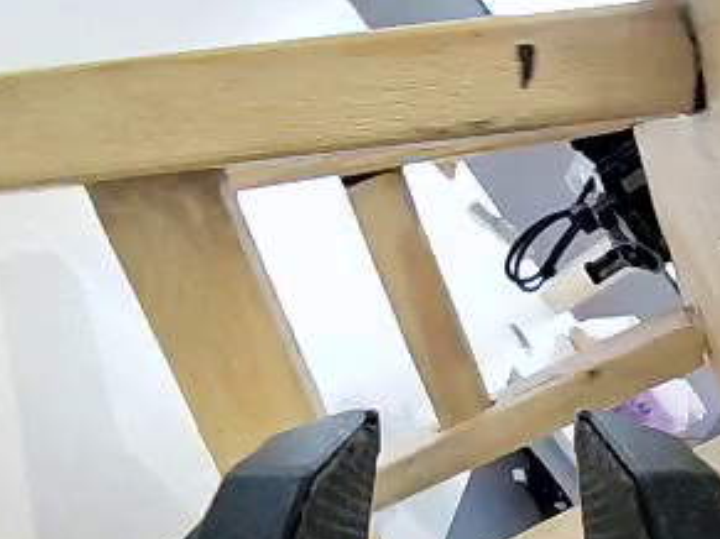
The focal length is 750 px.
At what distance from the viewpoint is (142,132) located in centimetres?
11.9

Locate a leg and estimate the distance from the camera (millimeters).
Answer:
[201,119], 119 millimeters

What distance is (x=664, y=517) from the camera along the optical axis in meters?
0.063

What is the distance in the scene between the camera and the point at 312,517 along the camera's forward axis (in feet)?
0.235

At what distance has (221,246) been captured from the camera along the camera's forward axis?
135 mm

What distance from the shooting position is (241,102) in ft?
0.389

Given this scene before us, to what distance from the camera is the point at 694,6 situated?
11.4 cm

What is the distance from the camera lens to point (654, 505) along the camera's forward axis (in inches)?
2.56

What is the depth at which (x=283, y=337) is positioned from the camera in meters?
0.142
